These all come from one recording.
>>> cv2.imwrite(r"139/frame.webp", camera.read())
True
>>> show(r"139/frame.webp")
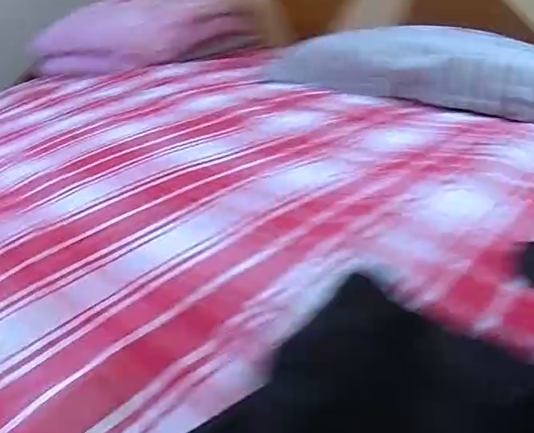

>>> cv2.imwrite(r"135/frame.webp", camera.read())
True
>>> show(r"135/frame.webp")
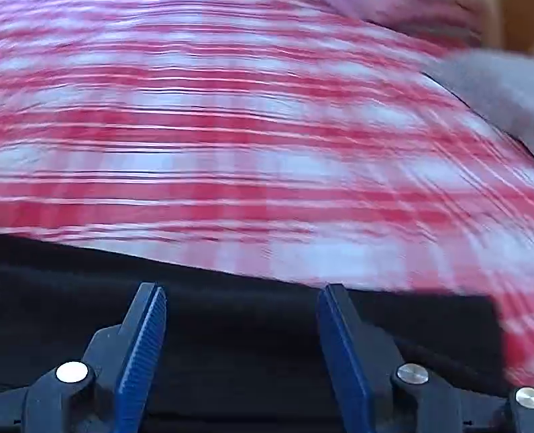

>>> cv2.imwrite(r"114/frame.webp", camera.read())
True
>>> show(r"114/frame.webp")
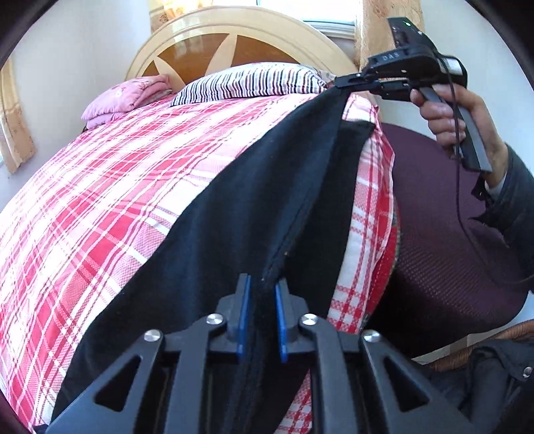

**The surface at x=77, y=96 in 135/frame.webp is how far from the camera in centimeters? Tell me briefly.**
Approximately 54.5cm.

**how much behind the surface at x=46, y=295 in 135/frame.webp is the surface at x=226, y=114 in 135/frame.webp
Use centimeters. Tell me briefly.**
28.3cm, approximately.

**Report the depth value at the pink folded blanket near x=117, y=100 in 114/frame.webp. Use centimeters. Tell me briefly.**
That's 75.1cm.

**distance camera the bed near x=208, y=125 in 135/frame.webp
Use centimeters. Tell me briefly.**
It's about 50.8cm away.

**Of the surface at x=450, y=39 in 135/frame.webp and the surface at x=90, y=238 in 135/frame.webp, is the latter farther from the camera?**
no

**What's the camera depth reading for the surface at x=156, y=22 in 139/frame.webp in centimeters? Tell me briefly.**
The depth is 117.0cm.

